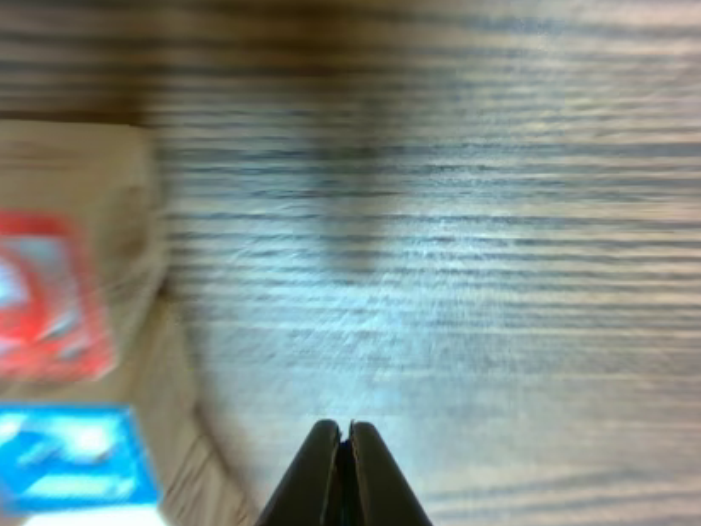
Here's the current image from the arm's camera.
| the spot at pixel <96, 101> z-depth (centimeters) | 9.1 |
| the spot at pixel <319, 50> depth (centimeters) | 8.6 |
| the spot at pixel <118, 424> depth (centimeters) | 9.2 |
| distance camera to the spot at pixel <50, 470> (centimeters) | 9.7 |
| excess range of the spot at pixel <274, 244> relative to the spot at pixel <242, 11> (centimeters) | 2.4 |
